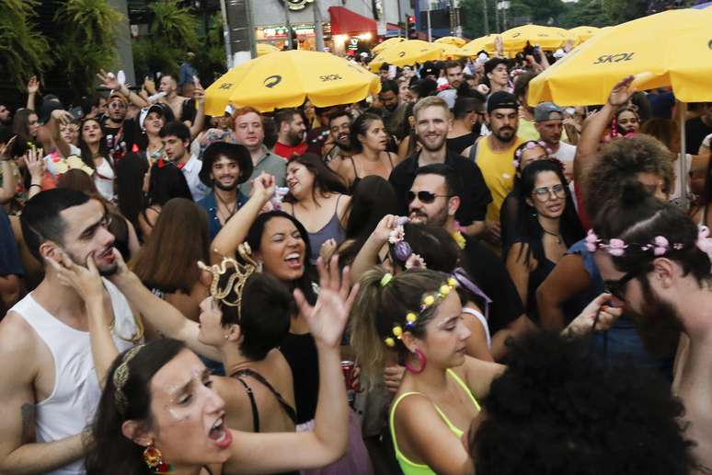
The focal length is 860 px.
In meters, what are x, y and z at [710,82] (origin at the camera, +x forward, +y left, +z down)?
(5.16, -2.12, -0.93)

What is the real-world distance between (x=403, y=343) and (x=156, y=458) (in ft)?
3.65

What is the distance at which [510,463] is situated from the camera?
2.05 meters

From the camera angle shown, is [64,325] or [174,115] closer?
[64,325]

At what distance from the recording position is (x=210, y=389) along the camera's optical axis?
2.89m

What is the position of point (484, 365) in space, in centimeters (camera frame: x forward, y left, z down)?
(387, -58, 58)

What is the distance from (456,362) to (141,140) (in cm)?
879

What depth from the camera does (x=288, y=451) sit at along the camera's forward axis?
3139 millimetres

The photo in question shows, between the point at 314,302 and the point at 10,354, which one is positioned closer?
the point at 10,354

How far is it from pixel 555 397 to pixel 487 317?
2573 mm

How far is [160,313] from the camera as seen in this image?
4.13 meters

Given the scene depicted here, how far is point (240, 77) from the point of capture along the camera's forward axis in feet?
29.2

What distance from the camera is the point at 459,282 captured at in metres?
4.41

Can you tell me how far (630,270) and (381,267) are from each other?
1219 mm

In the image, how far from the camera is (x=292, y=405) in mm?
3701

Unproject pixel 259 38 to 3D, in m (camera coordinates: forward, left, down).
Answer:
(43.72, 4.86, -10.08)

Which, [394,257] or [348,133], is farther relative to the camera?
[348,133]

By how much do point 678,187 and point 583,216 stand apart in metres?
0.91

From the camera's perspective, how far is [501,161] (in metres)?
7.57

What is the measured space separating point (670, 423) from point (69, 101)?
22.9 metres

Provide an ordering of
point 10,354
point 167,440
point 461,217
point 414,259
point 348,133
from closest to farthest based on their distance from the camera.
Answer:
point 167,440 < point 10,354 < point 414,259 < point 461,217 < point 348,133

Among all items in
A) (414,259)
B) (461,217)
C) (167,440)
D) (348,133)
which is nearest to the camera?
(167,440)

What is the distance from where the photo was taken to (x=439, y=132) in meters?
7.38
